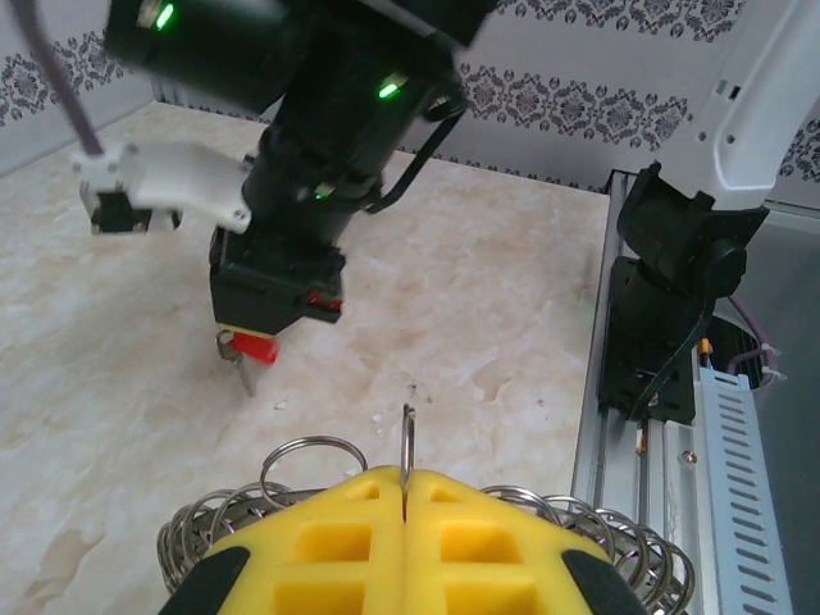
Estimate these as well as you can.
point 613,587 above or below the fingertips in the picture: below
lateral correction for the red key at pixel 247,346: left
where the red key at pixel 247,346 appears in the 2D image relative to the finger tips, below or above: above
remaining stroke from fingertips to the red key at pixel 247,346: 21.9 centimeters
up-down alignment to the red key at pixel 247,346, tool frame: down by 9.5 centimeters
